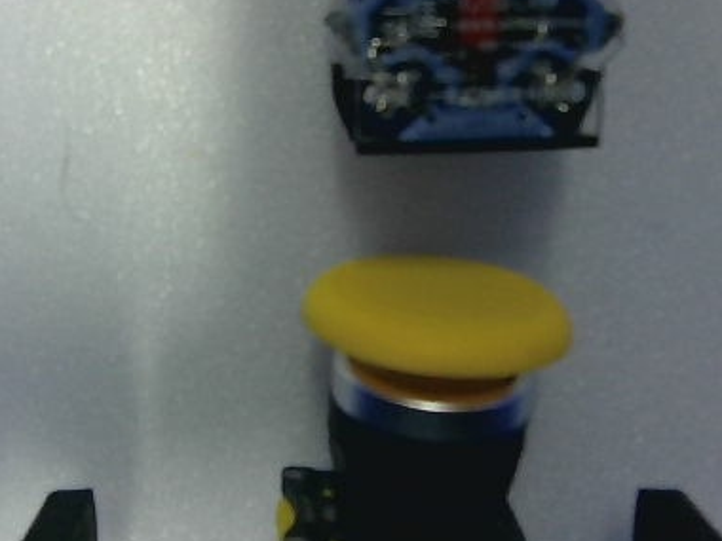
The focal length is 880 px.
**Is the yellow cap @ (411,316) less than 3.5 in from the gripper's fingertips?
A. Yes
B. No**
A. Yes

